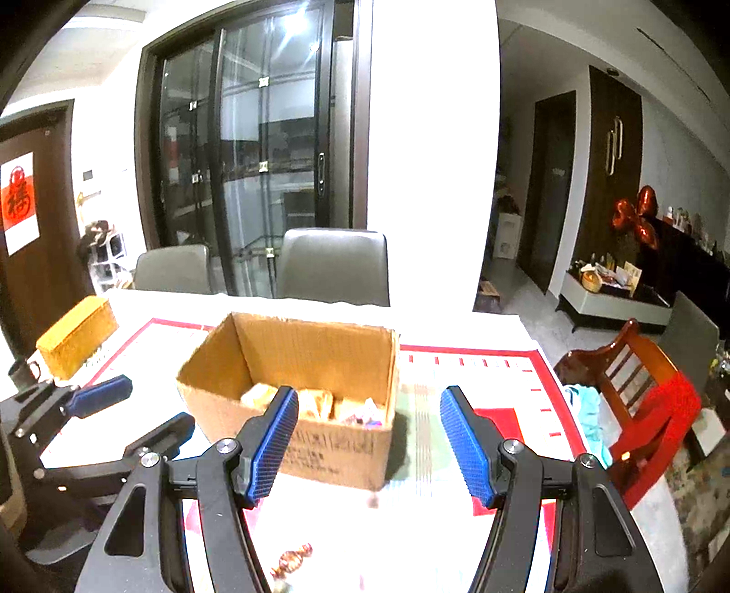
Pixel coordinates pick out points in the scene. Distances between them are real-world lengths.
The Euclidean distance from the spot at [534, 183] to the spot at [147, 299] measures 3471 mm.
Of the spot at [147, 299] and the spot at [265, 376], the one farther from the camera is the spot at [147, 299].
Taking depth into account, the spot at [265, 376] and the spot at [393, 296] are 1125 mm apart.
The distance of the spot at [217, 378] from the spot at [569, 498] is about 376 mm.
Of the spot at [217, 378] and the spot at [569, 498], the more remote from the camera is the spot at [217, 378].
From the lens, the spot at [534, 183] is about 2531 mm away.
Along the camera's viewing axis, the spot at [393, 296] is 1480 mm out.
